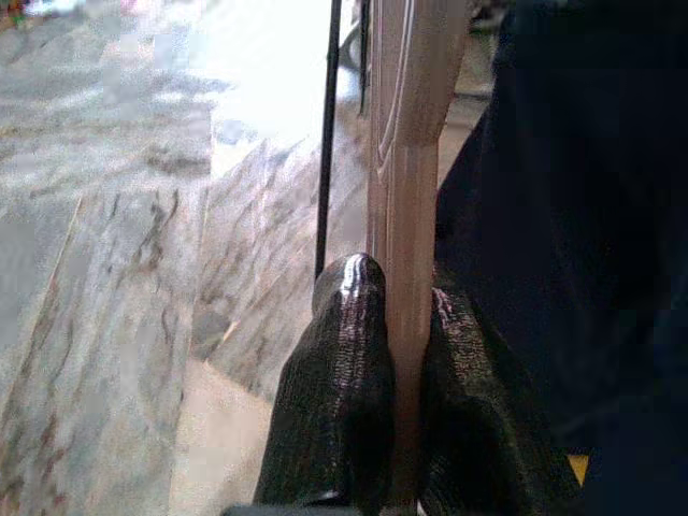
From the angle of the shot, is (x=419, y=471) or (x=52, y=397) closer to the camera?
(x=419, y=471)

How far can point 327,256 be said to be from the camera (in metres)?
0.991

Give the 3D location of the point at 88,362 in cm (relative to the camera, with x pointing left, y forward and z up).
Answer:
(48.8, 82.8, -21.0)

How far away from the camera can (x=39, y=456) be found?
73.3cm

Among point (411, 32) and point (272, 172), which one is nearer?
point (411, 32)

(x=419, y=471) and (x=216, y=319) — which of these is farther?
(x=216, y=319)

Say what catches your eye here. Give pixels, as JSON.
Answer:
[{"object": "pale pink hanger", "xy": [414, 161]}]

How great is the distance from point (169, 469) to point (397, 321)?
806mm

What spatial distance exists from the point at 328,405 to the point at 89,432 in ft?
2.883

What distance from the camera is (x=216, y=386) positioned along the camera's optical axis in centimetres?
81.0

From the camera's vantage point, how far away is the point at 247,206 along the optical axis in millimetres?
1065

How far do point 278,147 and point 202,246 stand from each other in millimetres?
369

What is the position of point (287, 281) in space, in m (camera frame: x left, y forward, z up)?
(0.123, 0.946, -0.061)

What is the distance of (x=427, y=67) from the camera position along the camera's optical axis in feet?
0.186

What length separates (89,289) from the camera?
3.012 ft

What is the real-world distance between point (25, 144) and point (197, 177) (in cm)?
49.7

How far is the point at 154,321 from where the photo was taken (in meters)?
0.879

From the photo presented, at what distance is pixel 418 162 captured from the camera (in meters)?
0.062
